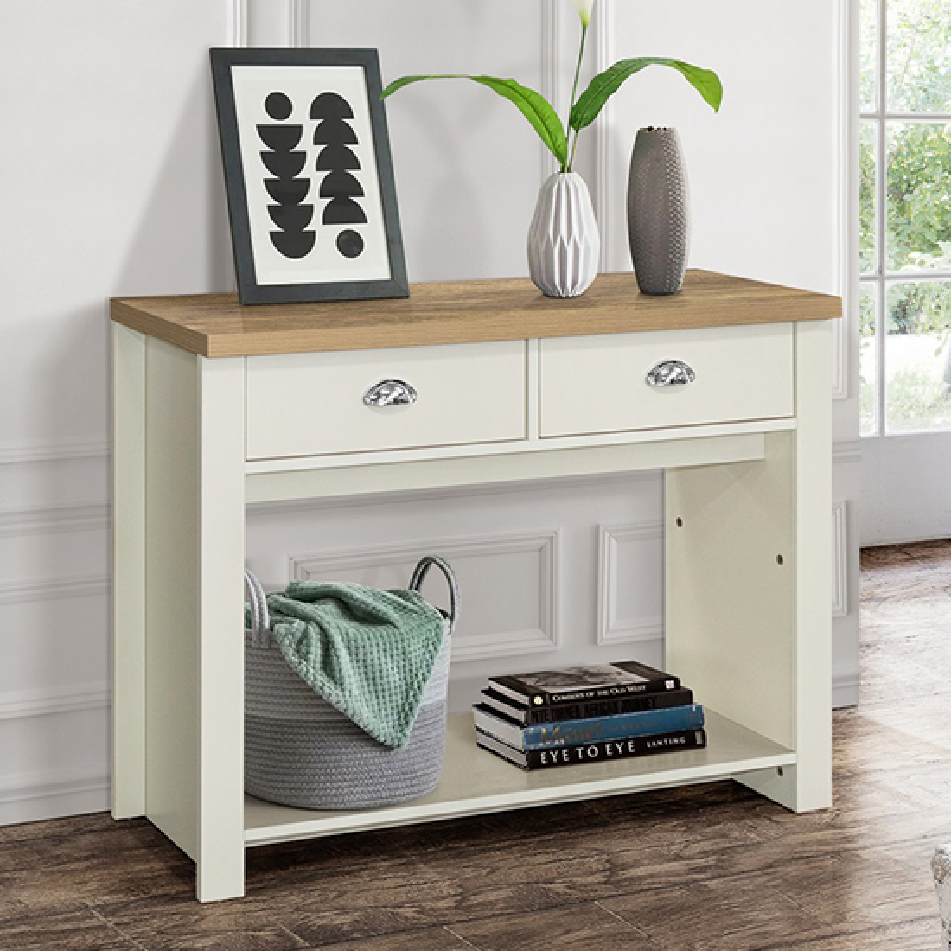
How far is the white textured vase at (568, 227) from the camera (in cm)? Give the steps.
Edge pixels: (564, 171), (563, 298)
Actual span ≈ 20.4 cm
Apparent span = √((564 - 563)² + (298 - 171)²) = 127 px
Focal length ≈ 2840 px
Depth = focal length · actual span / apparent span = 2840 · 20.4 / 127 = 456.2 cm
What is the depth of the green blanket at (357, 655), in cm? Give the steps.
Edge pixels: (271, 636), (449, 636)
Actual span ≈ 27.1 cm
Apparent span = 449 - 271 = 178 px
Depth = focal length · actual span / apparent span = 2840 · 27.1 / 178 = 432.4 cm
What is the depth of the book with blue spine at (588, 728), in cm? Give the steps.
Edge pixels: (474, 727), (703, 727)
Actual span ≈ 38.1 cm
Apparent span = 703 - 474 = 229 px
Depth = focal length · actual span / apparent span = 2840 · 38.1 / 229 = 472.5 cm
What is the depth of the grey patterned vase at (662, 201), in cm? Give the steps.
Edge pixels: (658, 127), (658, 295)
Actual span ≈ 27.4 cm
Apparent span = 295 - 127 = 168 px
Depth = focal length · actual span / apparent span = 2840 · 27.4 / 168 = 463.2 cm
